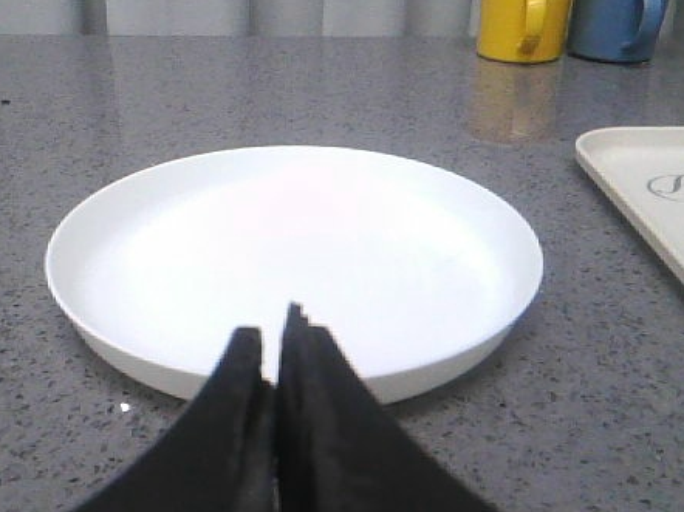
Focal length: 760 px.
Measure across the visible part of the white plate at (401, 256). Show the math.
Real span ≈ 17.2 cm
Opposite edges: (47, 267), (540, 278)
Apparent span = √((540 − 47)² + (278 − 267)²) = 493 px
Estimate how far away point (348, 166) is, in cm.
36.7
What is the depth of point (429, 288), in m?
0.289
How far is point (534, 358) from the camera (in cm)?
25.4
